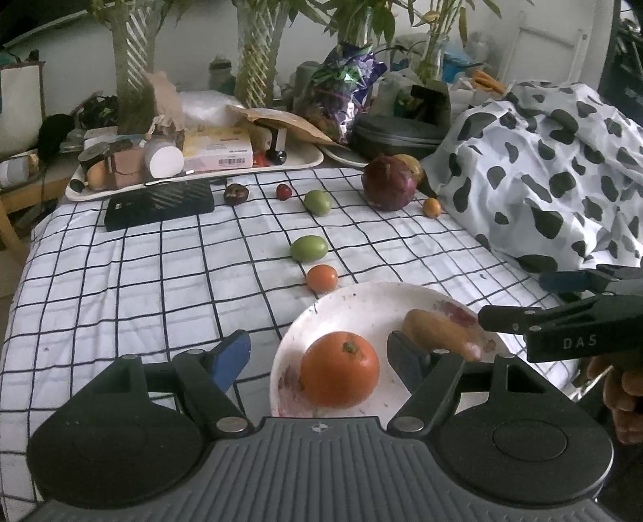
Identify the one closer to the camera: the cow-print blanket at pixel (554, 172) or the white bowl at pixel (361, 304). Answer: The white bowl.
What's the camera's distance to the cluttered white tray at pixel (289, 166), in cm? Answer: 43.7 cm.
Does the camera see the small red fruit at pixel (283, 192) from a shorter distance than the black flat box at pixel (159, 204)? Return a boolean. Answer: False
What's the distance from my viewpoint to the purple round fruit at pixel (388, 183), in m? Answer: 0.368 m.
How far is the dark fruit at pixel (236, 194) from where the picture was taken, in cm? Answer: 35.9 cm.
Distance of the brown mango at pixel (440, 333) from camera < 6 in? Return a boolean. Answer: False
